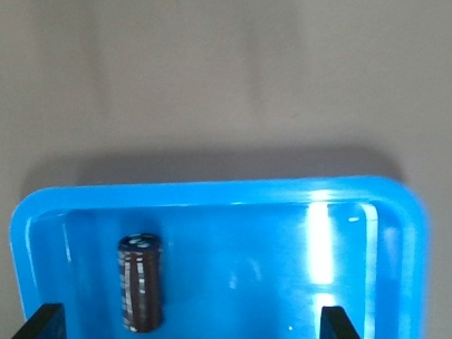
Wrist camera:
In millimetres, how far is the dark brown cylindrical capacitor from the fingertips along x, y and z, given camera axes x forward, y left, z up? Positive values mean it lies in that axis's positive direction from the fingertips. (115, 42, 7)
